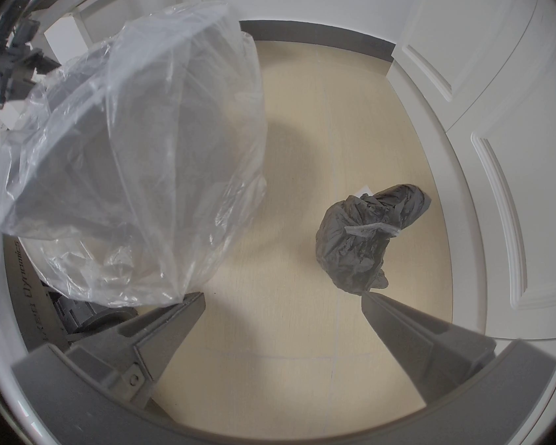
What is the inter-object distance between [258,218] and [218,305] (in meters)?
0.147

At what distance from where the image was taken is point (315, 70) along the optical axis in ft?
1.366

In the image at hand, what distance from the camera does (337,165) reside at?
307mm

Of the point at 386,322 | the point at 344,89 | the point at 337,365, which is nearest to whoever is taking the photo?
the point at 386,322

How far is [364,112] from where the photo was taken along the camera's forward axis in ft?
1.184

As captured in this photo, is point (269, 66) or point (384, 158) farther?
point (269, 66)

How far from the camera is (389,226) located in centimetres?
10.7

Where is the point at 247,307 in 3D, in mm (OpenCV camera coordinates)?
(-45, 122, 233)

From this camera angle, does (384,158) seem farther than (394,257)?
Yes

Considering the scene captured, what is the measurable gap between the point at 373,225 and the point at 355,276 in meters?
0.038

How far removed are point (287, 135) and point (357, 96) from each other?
276 mm

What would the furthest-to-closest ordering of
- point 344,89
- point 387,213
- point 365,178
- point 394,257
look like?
point 344,89, point 365,178, point 394,257, point 387,213

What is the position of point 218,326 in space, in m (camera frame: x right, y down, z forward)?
(-0.087, 0.153, 0.223)

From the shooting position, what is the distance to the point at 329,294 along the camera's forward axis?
24.1cm

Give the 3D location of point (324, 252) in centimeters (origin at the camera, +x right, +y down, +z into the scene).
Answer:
(3.5, 2.3, 12.7)

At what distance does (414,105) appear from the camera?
13.13 inches

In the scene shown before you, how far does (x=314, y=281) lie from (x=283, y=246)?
0.070 metres

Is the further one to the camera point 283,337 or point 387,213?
point 283,337

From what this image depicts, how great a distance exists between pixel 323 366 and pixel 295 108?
503 millimetres

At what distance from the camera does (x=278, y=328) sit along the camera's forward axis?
0.226m

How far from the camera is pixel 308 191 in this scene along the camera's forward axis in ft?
0.948

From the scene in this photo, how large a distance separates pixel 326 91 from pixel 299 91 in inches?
3.07

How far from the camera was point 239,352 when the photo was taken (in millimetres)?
213
